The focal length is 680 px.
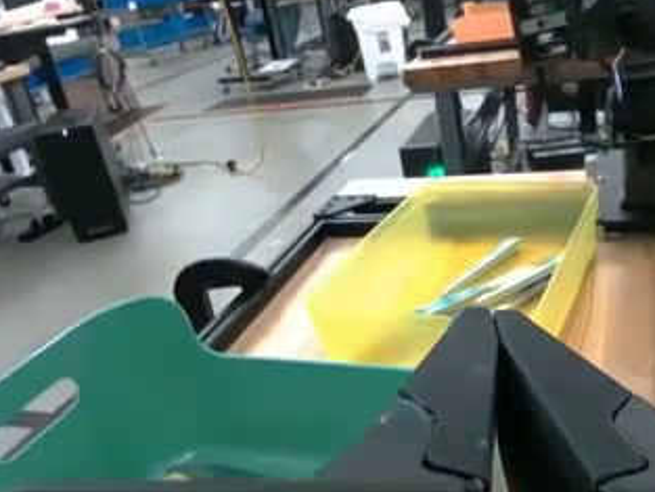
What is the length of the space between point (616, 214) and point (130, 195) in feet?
12.152

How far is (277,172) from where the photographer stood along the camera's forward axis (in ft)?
12.715

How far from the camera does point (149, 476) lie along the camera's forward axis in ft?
1.509

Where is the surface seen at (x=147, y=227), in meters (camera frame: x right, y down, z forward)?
(-0.871, -0.098, 3.530)

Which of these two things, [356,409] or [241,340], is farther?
[241,340]

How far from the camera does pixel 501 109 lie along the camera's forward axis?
237.2 cm

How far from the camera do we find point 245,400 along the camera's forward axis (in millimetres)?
458

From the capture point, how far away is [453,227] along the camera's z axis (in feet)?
2.377

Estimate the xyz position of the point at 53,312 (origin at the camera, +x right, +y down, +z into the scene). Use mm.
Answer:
(-1046, 256, 2832)

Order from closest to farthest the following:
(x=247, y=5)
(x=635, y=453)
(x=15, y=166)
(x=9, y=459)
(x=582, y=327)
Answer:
(x=635, y=453)
(x=9, y=459)
(x=582, y=327)
(x=15, y=166)
(x=247, y=5)

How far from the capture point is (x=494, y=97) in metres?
2.311

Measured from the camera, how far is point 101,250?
335.6 centimetres

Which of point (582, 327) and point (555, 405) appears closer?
point (555, 405)

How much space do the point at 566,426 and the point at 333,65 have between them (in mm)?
5673

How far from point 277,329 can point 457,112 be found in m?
1.321

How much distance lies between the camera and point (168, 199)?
385.7cm

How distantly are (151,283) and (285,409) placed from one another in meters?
2.527

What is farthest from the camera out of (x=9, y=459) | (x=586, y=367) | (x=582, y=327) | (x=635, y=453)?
(x=582, y=327)

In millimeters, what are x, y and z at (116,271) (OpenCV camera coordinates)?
(-892, 104, 3099)

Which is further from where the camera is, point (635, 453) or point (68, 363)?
point (68, 363)

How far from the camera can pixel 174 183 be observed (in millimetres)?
4114

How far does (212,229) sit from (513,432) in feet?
10.726

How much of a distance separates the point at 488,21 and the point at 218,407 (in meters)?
1.722
